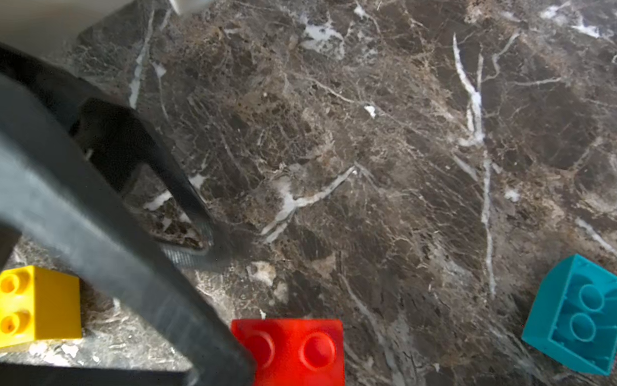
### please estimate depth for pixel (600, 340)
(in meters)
~0.176 m.

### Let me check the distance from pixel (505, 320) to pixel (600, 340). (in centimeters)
~4.0 cm.

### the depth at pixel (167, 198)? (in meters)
~0.195 m.

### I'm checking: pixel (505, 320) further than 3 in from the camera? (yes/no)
Yes.

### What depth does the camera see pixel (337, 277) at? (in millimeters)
~192 mm.

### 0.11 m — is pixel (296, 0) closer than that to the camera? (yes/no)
No.

